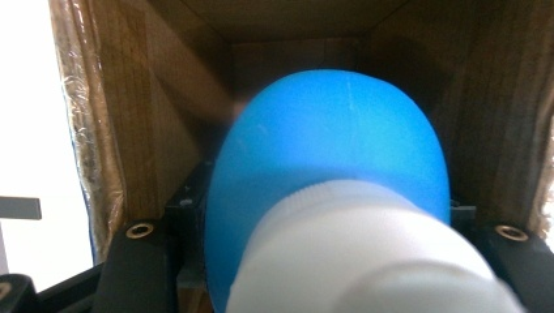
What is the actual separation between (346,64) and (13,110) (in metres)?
0.27

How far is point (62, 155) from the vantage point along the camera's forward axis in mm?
231

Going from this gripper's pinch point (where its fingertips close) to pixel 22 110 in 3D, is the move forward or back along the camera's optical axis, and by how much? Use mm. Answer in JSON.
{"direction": "forward", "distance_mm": 113}

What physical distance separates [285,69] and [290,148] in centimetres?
14.8

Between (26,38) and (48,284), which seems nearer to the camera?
(26,38)

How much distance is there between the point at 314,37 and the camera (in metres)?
0.20

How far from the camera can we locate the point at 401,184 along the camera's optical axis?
7.8cm

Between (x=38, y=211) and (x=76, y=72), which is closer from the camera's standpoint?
(x=76, y=72)

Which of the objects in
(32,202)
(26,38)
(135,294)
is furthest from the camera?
(32,202)

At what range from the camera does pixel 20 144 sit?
231mm

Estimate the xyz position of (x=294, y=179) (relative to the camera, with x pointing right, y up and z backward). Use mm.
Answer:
(5, -6, -75)

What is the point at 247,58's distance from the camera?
0.684ft

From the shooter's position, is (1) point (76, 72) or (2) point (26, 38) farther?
(2) point (26, 38)

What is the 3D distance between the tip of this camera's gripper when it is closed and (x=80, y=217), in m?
0.23

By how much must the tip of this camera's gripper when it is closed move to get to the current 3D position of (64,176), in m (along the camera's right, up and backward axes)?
(-0.188, -0.011, -0.123)

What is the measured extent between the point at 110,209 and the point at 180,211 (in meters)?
0.02

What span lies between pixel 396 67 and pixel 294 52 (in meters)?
0.08

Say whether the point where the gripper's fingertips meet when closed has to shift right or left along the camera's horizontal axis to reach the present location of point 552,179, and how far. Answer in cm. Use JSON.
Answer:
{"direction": "right", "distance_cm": 6.1}

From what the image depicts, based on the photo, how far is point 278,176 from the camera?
0.08m

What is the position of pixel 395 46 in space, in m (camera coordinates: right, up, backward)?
(0.062, 0.057, -0.146)

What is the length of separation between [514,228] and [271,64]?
0.17m

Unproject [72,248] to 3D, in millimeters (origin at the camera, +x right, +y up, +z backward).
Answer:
(-180, -82, -248)

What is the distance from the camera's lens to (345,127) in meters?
0.08

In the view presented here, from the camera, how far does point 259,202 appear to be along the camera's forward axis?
7.7cm

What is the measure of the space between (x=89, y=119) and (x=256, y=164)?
46 mm

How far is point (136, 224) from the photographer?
8.2 cm

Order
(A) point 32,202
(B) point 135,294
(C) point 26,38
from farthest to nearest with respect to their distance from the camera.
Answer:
(A) point 32,202
(C) point 26,38
(B) point 135,294
